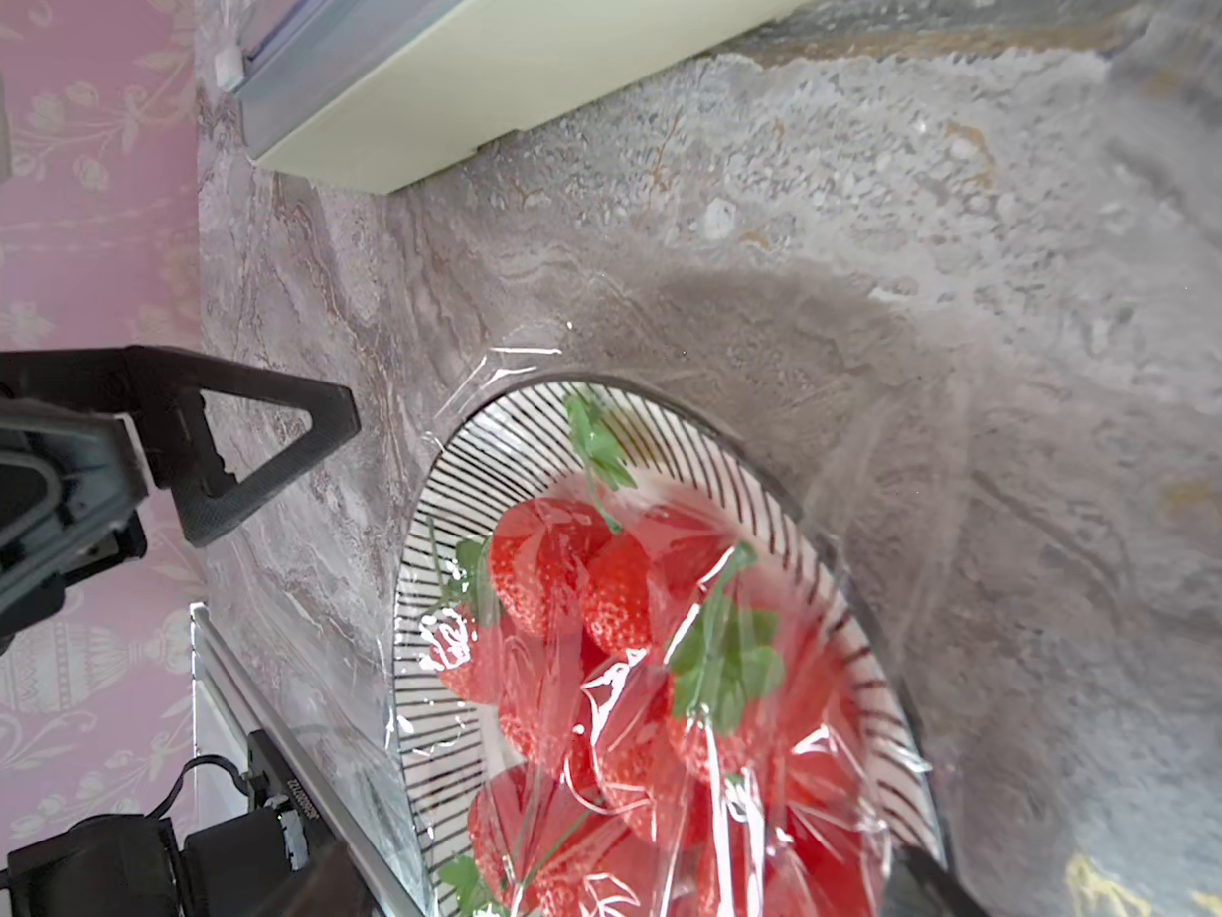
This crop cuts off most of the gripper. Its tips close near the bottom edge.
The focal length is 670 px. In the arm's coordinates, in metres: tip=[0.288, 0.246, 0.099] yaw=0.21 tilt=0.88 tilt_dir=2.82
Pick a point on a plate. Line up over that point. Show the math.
Plate: at (482, 460)
Where the gripper would land: (794, 779)
Error right in the picture ~ -0.112 m
Error up in the picture ~ 0.057 m
Picture right, in the arm's axes = (cos(yaw), sin(yaw)) = (cos(0.21), sin(0.21)) = (0.978, 0.208)
Picture up, in the arm's axes = (-sin(yaw), cos(yaw)) = (-0.208, 0.978)
Move = error right * picture right + error up * picture up = -0.112 * (0.978, 0.208) + 0.057 * (-0.208, 0.978) = (-0.121, 0.032) m
Target = tip + move = (0.288, 0.246) + (-0.121, 0.032) = (0.167, 0.278) m
Distance to move = sqrt((-0.121)**2 + 0.032**2) = 0.125 m
Lined up to begin with (within 0.02 m)? 0.125 >= 0.02, so no
